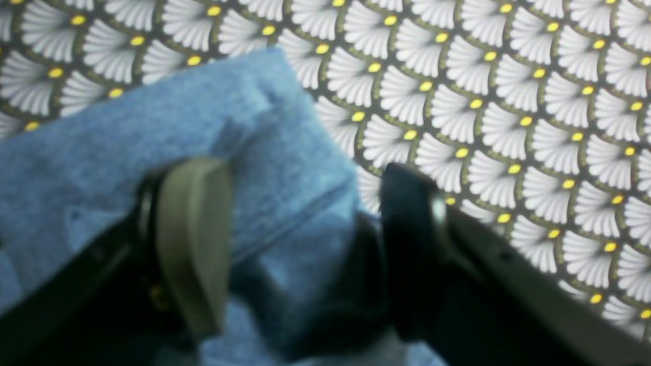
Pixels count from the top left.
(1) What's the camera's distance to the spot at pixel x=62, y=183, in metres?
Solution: 0.145 metres
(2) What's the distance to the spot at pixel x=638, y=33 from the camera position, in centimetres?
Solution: 23.9 centimetres
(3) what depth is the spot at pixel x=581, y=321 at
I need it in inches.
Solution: 2.4 inches
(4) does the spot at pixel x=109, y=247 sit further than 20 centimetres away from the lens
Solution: No
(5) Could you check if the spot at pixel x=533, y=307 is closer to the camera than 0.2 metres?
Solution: Yes
